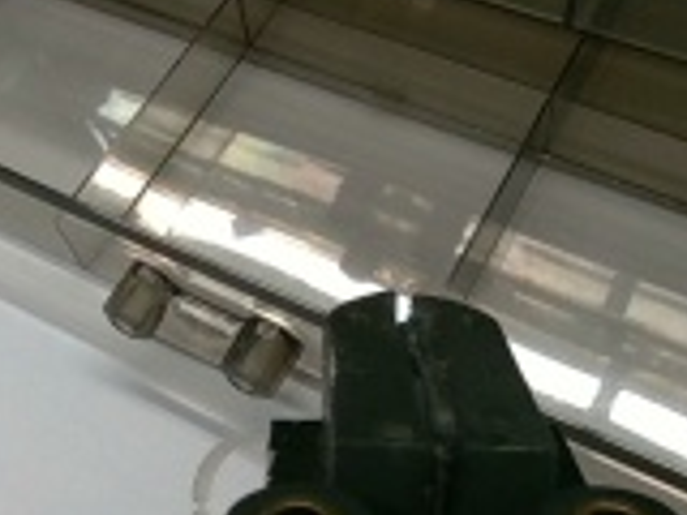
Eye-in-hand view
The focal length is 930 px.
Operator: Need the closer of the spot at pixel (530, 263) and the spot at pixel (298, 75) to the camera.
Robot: the spot at pixel (530, 263)
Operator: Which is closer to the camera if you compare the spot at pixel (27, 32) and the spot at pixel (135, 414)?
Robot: the spot at pixel (135, 414)
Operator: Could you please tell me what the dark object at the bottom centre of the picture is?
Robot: It is the robot's or hand-held tool's black gripper.
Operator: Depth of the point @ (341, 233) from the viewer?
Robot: roughly 19.0 cm
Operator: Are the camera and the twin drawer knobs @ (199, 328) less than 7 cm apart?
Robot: nope
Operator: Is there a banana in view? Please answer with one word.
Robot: No
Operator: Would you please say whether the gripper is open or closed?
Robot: Closed, or nearly so
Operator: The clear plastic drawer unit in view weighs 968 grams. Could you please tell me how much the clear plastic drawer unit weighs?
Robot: The clear plastic drawer unit weighs 968 grams.
